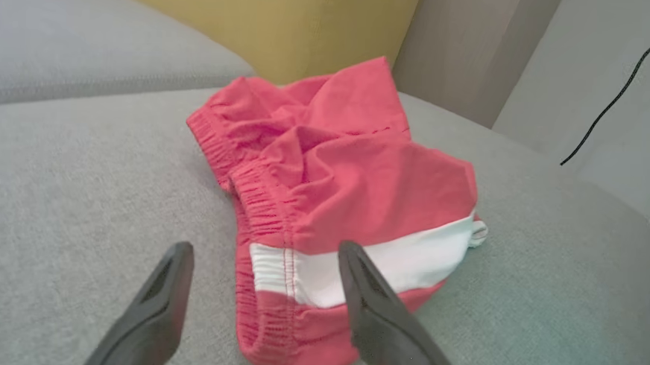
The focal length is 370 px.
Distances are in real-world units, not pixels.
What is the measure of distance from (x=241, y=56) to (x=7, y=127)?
569 mm

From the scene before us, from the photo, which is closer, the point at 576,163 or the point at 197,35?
the point at 197,35

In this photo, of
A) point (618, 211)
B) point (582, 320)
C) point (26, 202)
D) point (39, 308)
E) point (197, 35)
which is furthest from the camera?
point (197, 35)

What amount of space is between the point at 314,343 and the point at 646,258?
403 millimetres

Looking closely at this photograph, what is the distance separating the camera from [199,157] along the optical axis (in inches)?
10.64

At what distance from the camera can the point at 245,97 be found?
25.7 centimetres

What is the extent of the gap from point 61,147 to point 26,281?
0.130 m

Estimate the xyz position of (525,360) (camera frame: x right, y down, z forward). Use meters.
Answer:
(0.118, 0.105, 0.220)

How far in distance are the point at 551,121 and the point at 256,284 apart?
105.0 centimetres

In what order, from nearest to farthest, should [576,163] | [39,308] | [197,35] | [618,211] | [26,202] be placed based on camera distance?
[39,308] → [26,202] → [618,211] → [197,35] → [576,163]

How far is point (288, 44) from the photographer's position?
0.713m

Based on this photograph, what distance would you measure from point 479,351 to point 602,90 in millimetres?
931

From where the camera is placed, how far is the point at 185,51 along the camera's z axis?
64.4 cm

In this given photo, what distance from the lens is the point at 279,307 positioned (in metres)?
0.134

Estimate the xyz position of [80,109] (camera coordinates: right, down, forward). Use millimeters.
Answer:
(-211, -65, 293)

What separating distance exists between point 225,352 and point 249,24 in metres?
0.734

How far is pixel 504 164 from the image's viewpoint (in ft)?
1.628

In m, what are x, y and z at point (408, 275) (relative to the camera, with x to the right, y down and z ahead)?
(0.040, 0.046, 0.183)

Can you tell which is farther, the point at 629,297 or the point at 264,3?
the point at 264,3

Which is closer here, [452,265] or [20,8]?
[452,265]

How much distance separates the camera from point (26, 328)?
0.393ft

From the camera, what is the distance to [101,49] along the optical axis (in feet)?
1.739

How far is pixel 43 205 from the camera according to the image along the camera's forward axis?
0.177m
